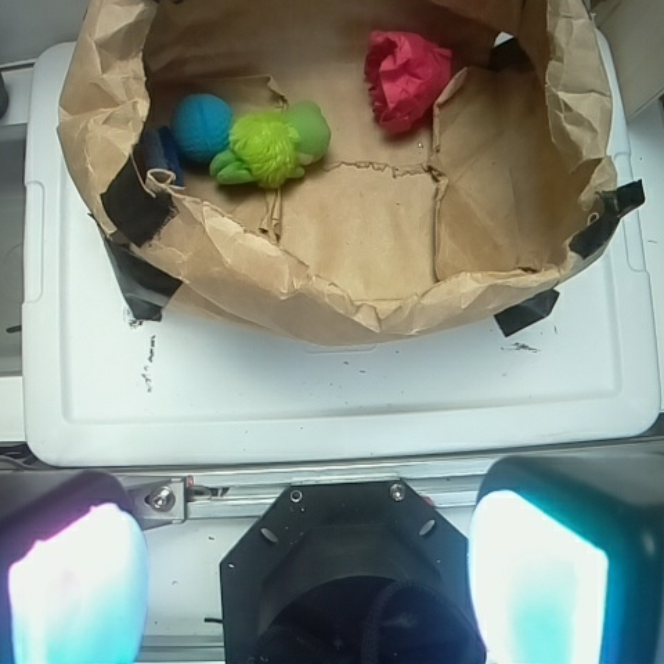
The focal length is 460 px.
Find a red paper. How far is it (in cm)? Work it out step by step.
Position in the image: (403, 78)
Endpoints: (409, 32), (409, 132)
Apparent size = 132 − 32 = 100 px
True size ≈ 5.7 cm
Depth = focal length × true size ÷ apparent size = 460 × 5.7 ÷ 100 = 26.2 cm
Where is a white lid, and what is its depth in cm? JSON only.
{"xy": [339, 388], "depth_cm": 28.9}
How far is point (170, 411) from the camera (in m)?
0.292
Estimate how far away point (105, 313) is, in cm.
29.8
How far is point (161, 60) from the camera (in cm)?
27.9
